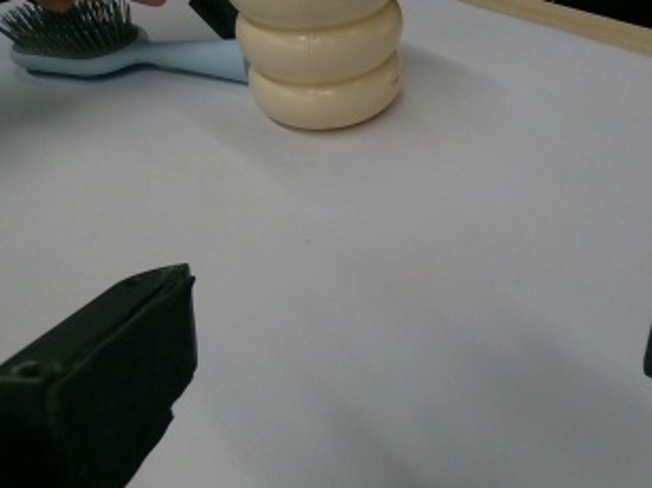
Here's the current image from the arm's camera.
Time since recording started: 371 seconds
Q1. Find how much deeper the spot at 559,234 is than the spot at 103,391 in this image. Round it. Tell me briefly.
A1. By about 6 inches.

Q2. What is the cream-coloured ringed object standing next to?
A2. It is standing next to the end of a hairbrush's handle.

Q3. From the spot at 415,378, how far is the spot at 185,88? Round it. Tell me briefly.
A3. Just about 11 inches.

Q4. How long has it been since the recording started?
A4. 371 seconds

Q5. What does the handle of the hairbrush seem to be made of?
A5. It seems to be made of plastic.

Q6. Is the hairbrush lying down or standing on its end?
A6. It is lying down flat on the surface.

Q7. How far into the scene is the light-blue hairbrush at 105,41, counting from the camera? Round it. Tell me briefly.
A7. 15 inches from the camera.

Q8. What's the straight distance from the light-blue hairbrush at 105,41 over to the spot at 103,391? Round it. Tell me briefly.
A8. About 15 inches.

